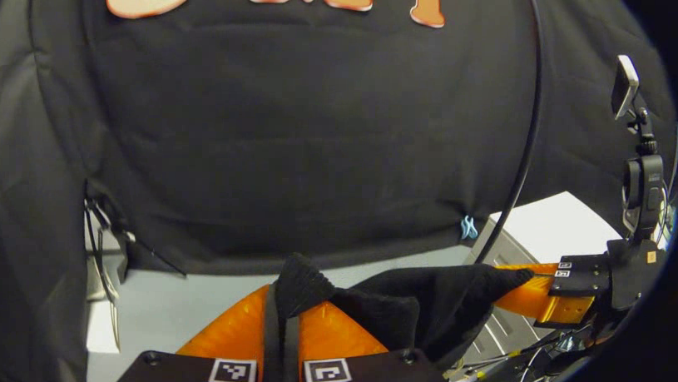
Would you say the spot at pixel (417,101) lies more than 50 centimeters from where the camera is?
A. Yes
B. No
A
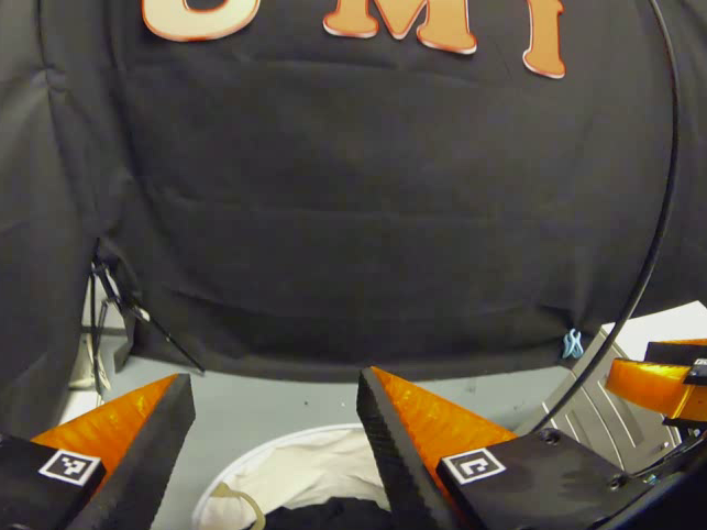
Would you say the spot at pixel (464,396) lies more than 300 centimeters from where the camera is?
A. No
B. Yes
A
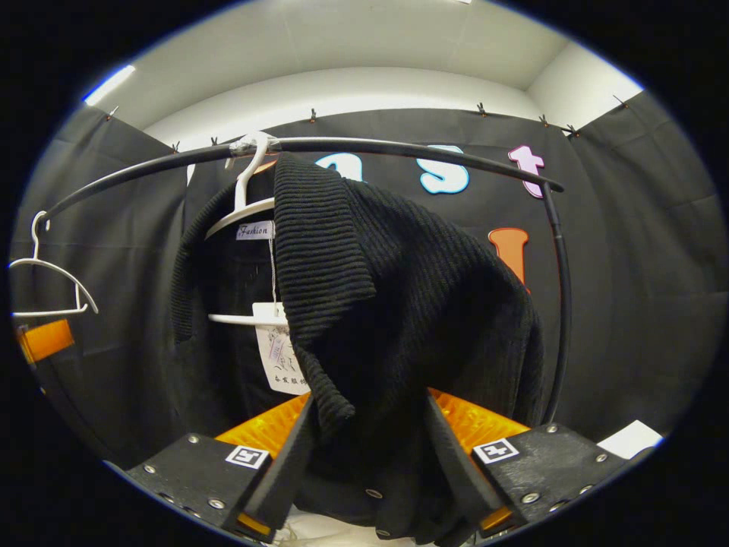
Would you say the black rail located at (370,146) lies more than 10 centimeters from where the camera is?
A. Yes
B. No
A
